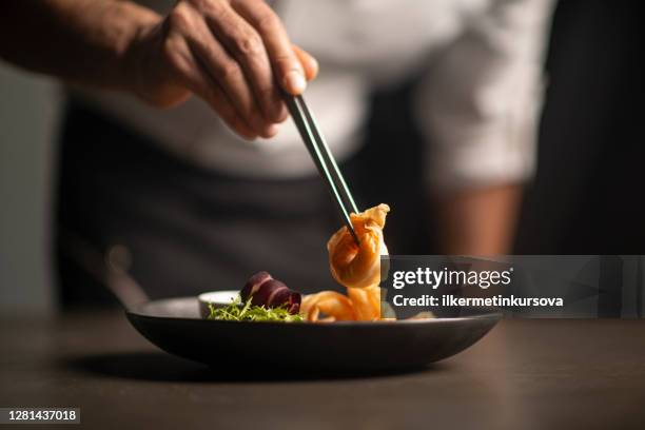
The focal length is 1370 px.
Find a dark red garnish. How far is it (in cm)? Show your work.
Position in the image: (270, 293)
Edge pixels: (246, 285), (299, 303)
Span in pixels = √((299 - 246)² + (303 - 285)²) = 56 px
Real span ≈ 4.0 cm
Distance = focal length × real span / span in pixels = 1370 × 4.0 / 56 = 97.9 cm
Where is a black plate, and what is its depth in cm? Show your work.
Position in the image: (307, 338)
Edge pixels: (130, 319), (487, 332)
Span in pixels = √((487 - 130)² + (332 - 319)²) = 357 px
Real span ≈ 22.8 cm
Distance = focal length × real span / span in pixels = 1370 × 22.8 / 357 = 87.5 cm
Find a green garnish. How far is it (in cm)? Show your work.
Position in the image: (252, 313)
Edge pixels: (209, 309), (301, 316)
Span in pixels = √((301 - 209)² + (316 - 309)²) = 92 px
Real span ≈ 6.5 cm
Distance = focal length × real span / span in pixels = 1370 × 6.5 / 92 = 96.8 cm
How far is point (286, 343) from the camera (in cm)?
86.2
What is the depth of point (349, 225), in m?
0.996
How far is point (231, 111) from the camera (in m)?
1.211
